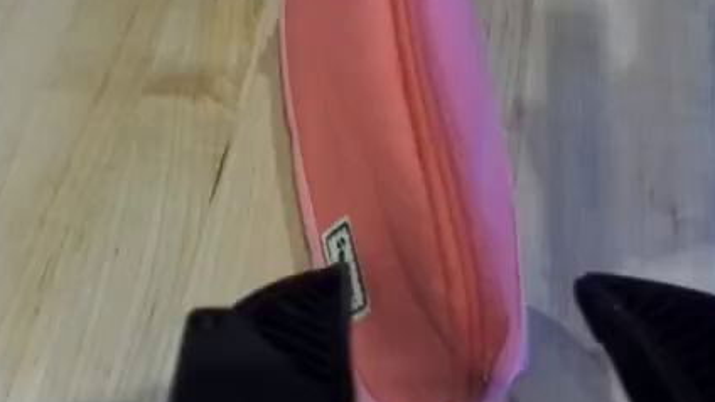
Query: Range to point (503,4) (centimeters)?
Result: Approximately 33.9 centimeters.
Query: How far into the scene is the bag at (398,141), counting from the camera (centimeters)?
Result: It's roughly 20.9 centimeters from the lens.
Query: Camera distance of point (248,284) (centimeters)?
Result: 25.9 centimeters, roughly.
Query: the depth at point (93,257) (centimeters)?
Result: Its depth is about 25.7 centimeters.
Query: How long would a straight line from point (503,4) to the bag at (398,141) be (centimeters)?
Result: approx 16.7 centimeters
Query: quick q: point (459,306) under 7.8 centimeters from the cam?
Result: No.
